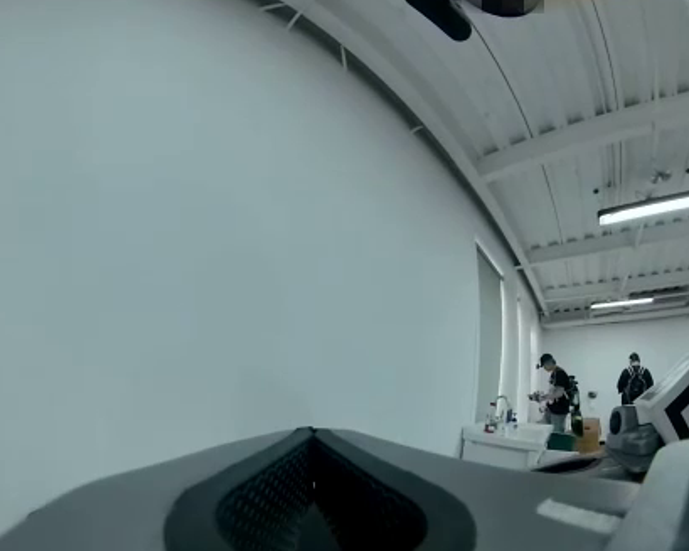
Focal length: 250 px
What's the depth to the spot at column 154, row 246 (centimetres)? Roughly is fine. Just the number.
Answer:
51
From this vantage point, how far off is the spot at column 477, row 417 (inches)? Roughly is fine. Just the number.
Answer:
70
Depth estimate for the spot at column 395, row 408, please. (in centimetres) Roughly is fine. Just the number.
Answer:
98
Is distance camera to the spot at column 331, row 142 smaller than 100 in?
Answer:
Yes.
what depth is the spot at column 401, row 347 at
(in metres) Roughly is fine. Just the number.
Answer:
1.08
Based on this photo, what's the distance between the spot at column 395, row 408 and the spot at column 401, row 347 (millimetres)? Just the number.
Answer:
263
